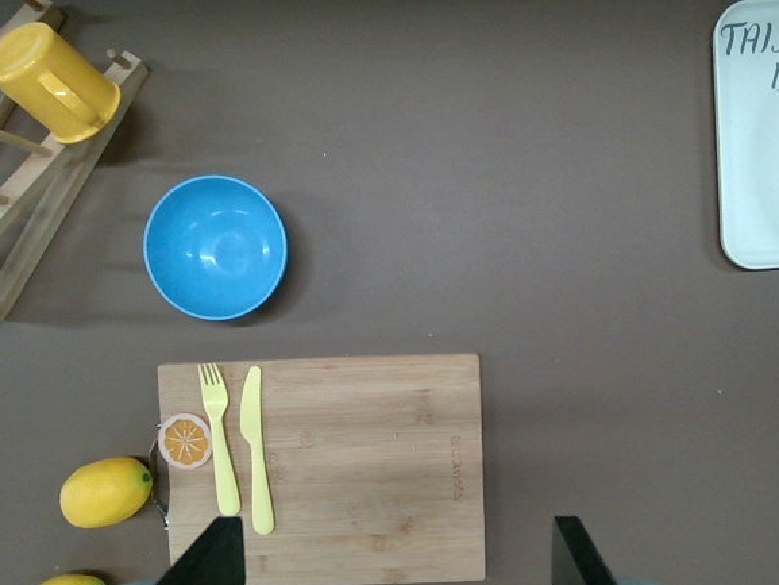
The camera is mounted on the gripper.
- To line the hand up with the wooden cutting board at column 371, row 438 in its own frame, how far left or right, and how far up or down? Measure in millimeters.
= 52 left and 81 down
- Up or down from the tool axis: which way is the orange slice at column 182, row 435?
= down
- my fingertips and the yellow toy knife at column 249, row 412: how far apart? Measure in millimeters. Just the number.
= 408
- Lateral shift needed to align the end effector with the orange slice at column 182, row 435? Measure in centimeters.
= 24.5 left
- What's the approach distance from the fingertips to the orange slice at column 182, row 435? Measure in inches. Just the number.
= 14.2
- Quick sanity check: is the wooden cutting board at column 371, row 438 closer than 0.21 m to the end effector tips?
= No
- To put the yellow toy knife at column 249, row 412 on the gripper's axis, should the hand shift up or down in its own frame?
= down
